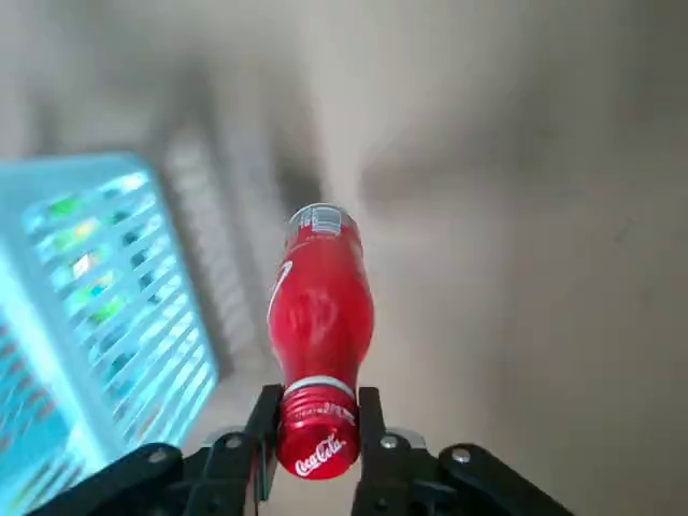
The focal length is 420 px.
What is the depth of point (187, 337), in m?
0.397
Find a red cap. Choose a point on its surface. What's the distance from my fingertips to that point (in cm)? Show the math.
Where the fingertips would meet: pixel (322, 405), depth ≈ 15.6 cm
Red cap: pixel (318, 430), depth ≈ 13.0 cm
Forward = object depth - fingertip depth = 13.0 - 15.6 = -2.6 cm
Right of the fingertips ≈ 0.0 cm
Down from the fingertips ≈ -0.1 cm
Straight-line distance = √(forward² + right² + down²) = √((-2.6)² + 0.0² + (-0.1)²) = 2.6 cm
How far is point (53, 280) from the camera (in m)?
0.243
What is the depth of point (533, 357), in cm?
37.0
